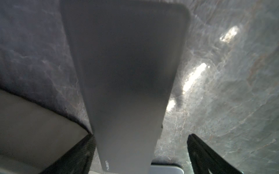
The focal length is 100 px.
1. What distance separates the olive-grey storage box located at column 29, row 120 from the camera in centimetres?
The depth is 10.0 cm.
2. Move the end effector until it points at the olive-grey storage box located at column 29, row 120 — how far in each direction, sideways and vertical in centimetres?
Move 11.3 cm to the left and 1.2 cm up to align with the olive-grey storage box located at column 29, row 120.
